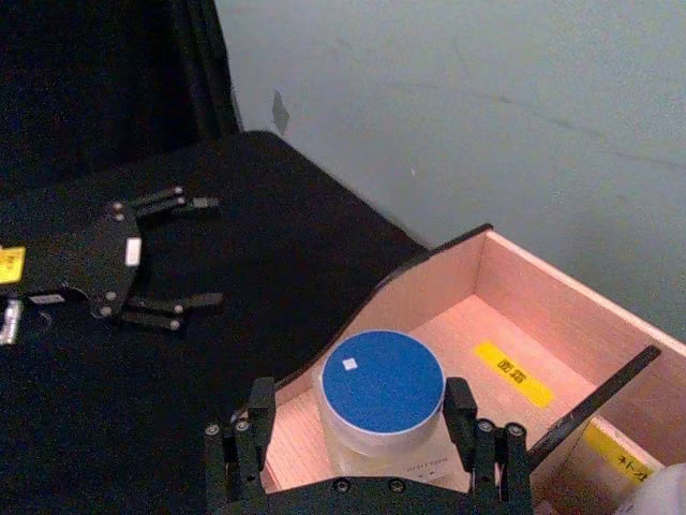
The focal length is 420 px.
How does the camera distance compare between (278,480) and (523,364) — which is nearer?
(278,480)

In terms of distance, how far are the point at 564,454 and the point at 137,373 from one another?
0.328 metres

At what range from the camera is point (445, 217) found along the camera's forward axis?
0.432 meters

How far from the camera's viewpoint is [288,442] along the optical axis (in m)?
0.222

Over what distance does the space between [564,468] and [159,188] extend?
60.4 cm

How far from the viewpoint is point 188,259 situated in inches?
19.11

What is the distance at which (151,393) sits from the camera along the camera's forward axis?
0.349 m

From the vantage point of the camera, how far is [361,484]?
0.105 metres

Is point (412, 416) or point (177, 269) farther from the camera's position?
point (177, 269)

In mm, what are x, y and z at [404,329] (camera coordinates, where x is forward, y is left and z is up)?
(270, -41, -46)

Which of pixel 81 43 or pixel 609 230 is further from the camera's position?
pixel 81 43

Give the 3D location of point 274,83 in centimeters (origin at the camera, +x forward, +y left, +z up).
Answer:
(67.1, 10.4, 27.9)

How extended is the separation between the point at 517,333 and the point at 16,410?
1.291 ft

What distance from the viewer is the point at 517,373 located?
0.802ft

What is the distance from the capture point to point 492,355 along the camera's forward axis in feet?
0.838

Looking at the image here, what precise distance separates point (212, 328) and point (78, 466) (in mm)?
145

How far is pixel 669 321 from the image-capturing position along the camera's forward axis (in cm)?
27.3
